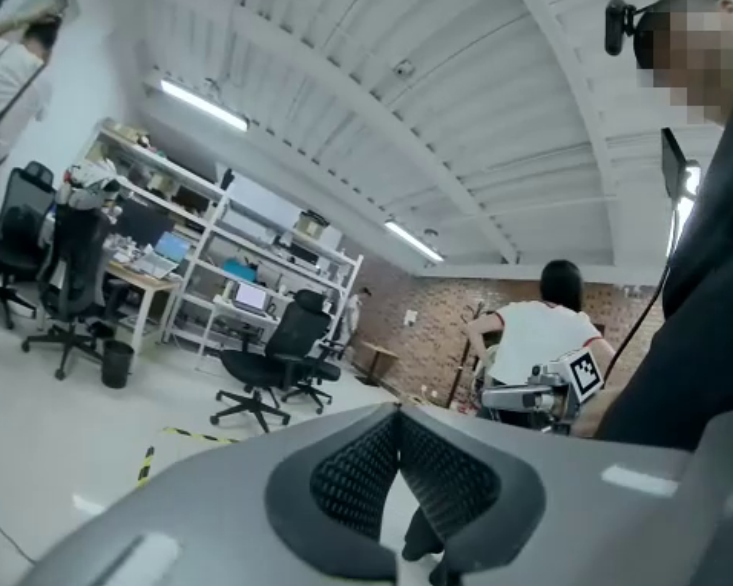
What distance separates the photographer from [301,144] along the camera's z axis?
2683 millimetres

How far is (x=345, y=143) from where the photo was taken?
2.389 metres

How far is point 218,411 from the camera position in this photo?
1.523m

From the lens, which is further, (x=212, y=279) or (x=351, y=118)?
(x=212, y=279)

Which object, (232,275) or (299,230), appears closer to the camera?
(232,275)

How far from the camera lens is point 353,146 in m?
2.400

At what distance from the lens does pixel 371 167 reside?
266.4 cm

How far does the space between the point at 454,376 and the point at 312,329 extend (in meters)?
2.413

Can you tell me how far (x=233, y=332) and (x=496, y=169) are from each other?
3811mm

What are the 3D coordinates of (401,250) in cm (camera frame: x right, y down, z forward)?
(65.4, -81.2, 433.2)

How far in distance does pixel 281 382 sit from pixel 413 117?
2417 millimetres

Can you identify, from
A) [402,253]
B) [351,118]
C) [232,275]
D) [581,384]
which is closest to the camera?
[581,384]

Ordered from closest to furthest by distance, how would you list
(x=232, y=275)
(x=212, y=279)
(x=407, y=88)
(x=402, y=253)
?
(x=407, y=88) < (x=232, y=275) < (x=212, y=279) < (x=402, y=253)

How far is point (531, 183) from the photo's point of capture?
179.0cm

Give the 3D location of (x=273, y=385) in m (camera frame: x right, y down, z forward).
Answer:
(-0.650, 0.642, 1.518)

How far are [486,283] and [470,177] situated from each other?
189.9 cm

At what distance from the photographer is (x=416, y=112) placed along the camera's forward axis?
1652mm

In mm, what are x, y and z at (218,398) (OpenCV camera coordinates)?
(-1221, 855, 1671)

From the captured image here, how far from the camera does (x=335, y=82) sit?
59.24 inches

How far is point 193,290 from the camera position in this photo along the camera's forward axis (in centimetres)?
265.1

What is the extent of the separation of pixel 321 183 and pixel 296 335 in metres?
2.237

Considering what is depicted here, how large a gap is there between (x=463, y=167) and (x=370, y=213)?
1762mm
